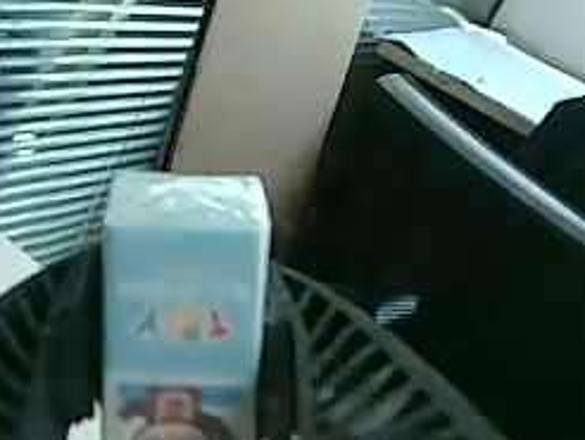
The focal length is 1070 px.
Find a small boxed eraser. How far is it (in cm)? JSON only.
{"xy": [189, 236], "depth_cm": 11.9}
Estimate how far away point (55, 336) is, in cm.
11.5
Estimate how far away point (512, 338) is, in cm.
67.9
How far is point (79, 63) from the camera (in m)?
1.208
